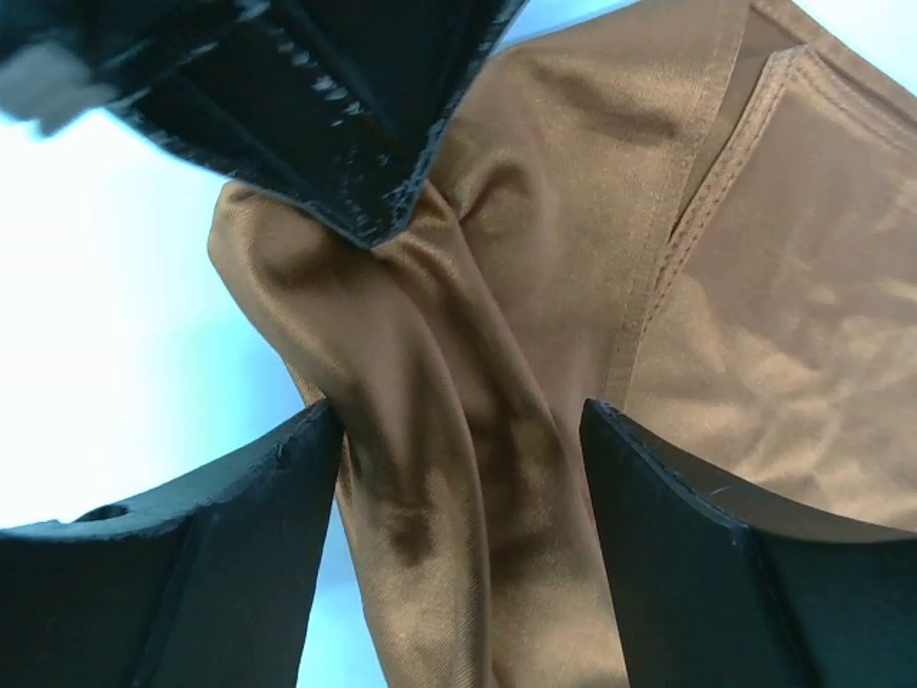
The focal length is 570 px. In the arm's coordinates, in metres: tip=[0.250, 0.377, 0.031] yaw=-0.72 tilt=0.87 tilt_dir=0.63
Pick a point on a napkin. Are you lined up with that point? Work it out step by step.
Napkin: at (473, 473)
Where the gripper would land if lowered straight down: (451, 403)
Offset right in the image ≈ 0.007 m
Offset up in the image ≈ -0.020 m
Image right, in the arm's axes = (cos(yaw), sin(yaw)) = (cos(-0.72), sin(-0.72)) = (0.752, -0.659)
Image up, in the arm's axes = (-sin(yaw), cos(yaw)) = (0.659, 0.752)
Move = offset right · image right + offset up · image up = 0.007 · (0.752, -0.659) + (-0.020) · (0.659, 0.752) = (-0.008, -0.020) m
New position = tip + move = (0.250, 0.377) + (-0.008, -0.020) = (0.242, 0.357) m
Length of the move = √((-0.008)² + (-0.020)²) = 0.022 m
Lined up (within 0.02 m)? 0.022 ≥ 0.02, so no
